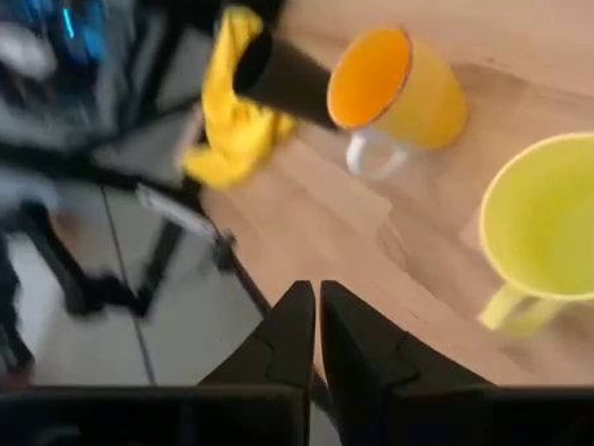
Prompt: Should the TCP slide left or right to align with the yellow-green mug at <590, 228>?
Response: right

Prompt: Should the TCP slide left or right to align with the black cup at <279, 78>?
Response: left

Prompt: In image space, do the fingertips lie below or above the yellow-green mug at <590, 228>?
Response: below

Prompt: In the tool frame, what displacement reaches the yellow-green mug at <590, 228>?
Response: right by 19.3 cm, down by 4.3 cm, forward by 16.1 cm

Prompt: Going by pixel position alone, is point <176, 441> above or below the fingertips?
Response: below

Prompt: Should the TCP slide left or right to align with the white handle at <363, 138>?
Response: right

